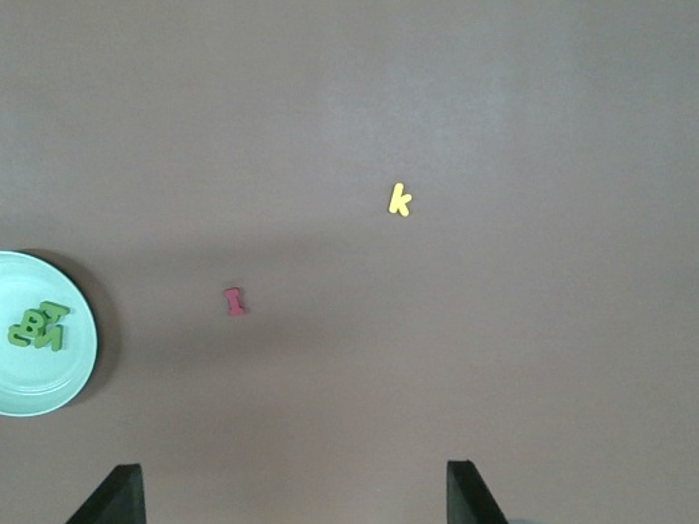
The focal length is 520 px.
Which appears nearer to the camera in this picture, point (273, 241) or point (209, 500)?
point (273, 241)

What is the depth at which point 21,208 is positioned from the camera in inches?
22.57

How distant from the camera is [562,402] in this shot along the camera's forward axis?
623 millimetres

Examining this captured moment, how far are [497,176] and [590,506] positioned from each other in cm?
43.3

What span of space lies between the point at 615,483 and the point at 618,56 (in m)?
0.505

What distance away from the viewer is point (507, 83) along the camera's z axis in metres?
0.564

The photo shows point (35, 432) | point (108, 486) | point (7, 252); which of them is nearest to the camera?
point (108, 486)

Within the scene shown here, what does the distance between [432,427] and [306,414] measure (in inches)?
6.05

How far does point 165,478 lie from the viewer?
62.9 cm

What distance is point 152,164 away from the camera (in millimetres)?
569

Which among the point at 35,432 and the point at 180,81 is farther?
the point at 35,432

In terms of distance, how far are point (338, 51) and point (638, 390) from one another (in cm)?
52.7

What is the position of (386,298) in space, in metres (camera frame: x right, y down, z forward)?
(0.043, 0.043, 0.599)

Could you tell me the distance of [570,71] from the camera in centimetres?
56.4

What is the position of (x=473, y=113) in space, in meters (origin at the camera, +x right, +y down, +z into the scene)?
(0.134, -0.160, 0.569)

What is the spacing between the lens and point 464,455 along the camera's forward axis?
0.631m

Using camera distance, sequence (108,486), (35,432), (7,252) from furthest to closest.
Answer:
(35,432), (7,252), (108,486)

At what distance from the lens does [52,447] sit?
2.032 feet

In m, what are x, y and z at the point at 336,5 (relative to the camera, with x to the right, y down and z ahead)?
(-0.014, -0.269, 0.548)

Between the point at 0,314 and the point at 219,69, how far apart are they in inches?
15.02

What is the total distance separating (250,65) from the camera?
55.6 centimetres

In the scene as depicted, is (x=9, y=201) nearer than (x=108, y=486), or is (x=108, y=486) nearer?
(x=108, y=486)

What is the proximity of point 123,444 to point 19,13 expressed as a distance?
0.504m
